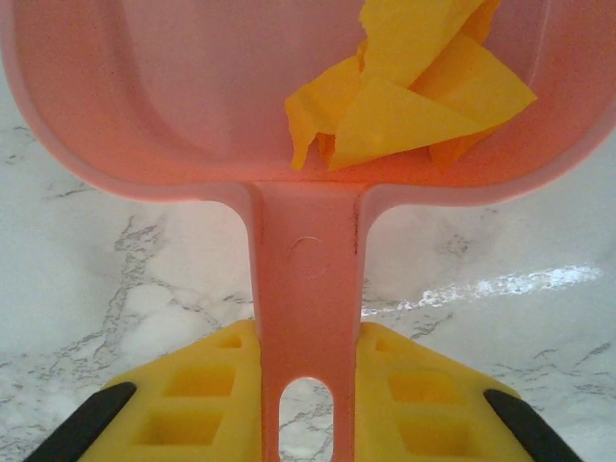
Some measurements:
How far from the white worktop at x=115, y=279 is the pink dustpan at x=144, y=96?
6.3 cm

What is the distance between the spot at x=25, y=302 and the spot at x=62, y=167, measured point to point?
5.4 cm

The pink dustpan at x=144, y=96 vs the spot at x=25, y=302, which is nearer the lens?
the pink dustpan at x=144, y=96

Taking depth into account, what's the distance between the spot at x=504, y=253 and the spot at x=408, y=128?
6.3 cm

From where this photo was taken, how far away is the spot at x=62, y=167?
12.2 cm

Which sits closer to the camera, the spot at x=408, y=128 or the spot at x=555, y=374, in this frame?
the spot at x=408, y=128

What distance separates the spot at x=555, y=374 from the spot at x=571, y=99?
8.9 cm

